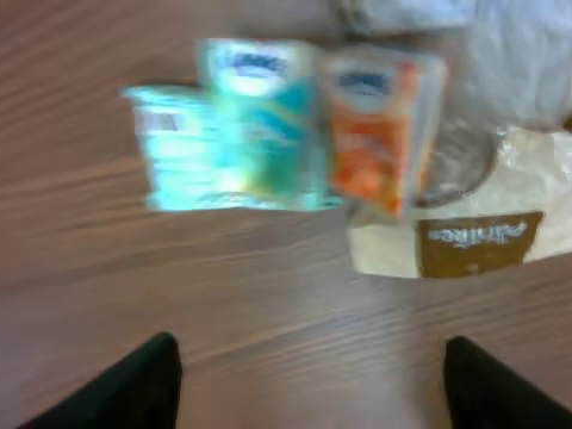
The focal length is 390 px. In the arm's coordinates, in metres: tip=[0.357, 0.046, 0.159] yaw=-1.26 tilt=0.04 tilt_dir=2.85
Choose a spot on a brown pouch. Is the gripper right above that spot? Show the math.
Brown pouch: at (524, 219)
Going straight down, the gripper lands at: (328, 174)
Gap right in the picture ≈ 0.106 m
Gap up in the picture ≈ -0.020 m
Picture right, in the arm's axes = (cos(yaw), sin(yaw)) = (cos(-1.26), sin(-1.26)) = (0.306, -0.952)
Picture up, in the arm's axes = (-sin(yaw), cos(yaw)) = (0.952, 0.306)
Move = gap right × picture right + gap up × picture up = 0.106 × (0.306, -0.952) + (-0.020) × (0.952, 0.306) = (0.013, -0.107) m
Goal = tip + move = (0.357, 0.046) + (0.013, -0.107) = (0.370, -0.061) m
Distance to move = √(0.013² + (-0.107)²) = 0.108 m
Lined up (within 0.02 m)? 0.108 ≥ 0.02, so no
